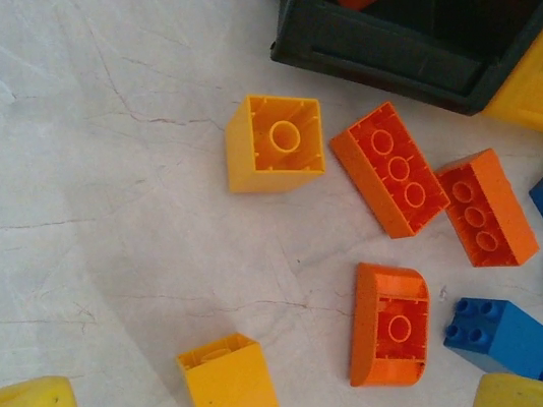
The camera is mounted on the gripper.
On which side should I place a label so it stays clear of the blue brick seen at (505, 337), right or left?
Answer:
left
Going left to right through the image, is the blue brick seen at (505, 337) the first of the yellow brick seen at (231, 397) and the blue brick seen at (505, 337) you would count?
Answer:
no
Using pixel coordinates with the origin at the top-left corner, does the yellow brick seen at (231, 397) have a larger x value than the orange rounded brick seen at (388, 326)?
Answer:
no
